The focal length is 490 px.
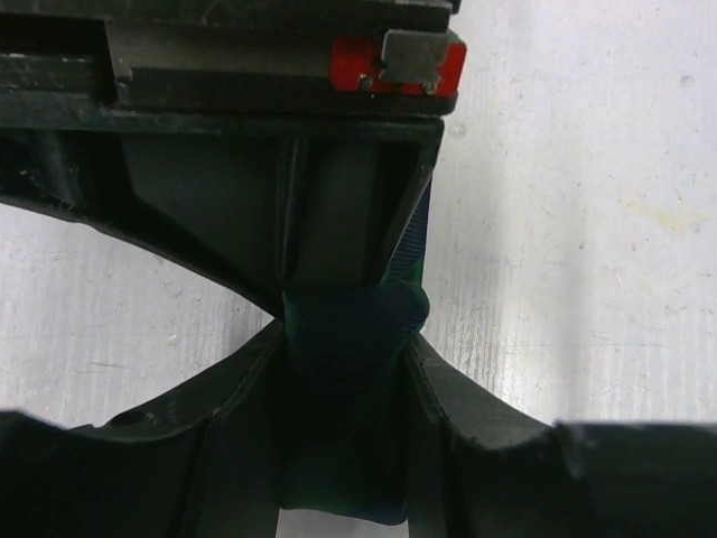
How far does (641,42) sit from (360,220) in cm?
14.4

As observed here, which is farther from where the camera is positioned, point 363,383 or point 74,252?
point 74,252

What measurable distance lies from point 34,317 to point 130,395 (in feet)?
0.13

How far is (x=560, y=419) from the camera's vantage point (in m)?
0.16

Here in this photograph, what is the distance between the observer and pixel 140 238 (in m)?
0.09

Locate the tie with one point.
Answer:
(353, 305)

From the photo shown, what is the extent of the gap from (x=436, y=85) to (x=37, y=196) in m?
0.07

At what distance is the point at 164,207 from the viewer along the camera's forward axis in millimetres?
93

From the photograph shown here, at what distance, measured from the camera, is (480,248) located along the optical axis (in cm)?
16.1

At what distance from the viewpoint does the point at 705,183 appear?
16.9 cm

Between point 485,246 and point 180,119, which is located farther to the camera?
point 485,246

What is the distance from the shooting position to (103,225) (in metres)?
0.09

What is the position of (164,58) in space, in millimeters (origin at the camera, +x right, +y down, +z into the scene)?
(-26, -28, 65)

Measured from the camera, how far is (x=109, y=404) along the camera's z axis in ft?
0.48

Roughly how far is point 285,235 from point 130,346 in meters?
0.08

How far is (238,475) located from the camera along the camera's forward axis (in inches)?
3.32

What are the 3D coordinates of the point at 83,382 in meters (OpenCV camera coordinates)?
(-0.084, 0.035, 0.148)

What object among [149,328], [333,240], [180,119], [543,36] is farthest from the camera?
[543,36]
